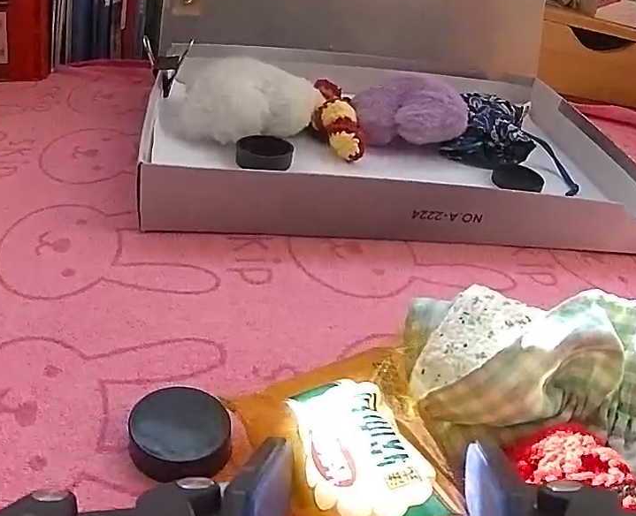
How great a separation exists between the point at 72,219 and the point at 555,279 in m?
0.24

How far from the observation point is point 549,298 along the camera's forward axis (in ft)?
1.00

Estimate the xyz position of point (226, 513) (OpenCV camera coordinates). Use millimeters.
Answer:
(-15, 41, 102)

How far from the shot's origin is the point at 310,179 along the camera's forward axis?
308 mm

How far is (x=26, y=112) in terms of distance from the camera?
42.9 cm

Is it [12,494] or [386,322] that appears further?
[386,322]

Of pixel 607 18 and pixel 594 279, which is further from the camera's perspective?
pixel 607 18

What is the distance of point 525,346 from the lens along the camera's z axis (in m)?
0.18

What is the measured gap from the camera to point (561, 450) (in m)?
0.17

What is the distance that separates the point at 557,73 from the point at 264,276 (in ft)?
1.40

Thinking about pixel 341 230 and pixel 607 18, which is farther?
pixel 607 18

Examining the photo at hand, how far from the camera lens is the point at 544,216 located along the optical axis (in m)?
0.33

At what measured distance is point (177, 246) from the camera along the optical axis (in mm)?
306

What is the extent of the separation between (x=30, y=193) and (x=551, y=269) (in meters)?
0.28

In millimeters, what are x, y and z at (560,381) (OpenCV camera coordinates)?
(72, 36, 185)

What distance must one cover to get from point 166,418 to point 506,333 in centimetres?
10.9

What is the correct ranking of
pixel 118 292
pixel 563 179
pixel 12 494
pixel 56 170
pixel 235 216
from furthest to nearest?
pixel 563 179, pixel 56 170, pixel 235 216, pixel 118 292, pixel 12 494

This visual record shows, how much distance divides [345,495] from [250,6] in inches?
17.36

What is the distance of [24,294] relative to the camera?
0.860ft

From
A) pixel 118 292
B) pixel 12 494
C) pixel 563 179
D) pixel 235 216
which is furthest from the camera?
pixel 563 179

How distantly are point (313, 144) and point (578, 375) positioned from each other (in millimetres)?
270

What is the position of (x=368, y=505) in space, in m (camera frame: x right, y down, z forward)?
(0.011, 0.055, 0.140)

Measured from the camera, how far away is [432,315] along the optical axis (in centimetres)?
20.8
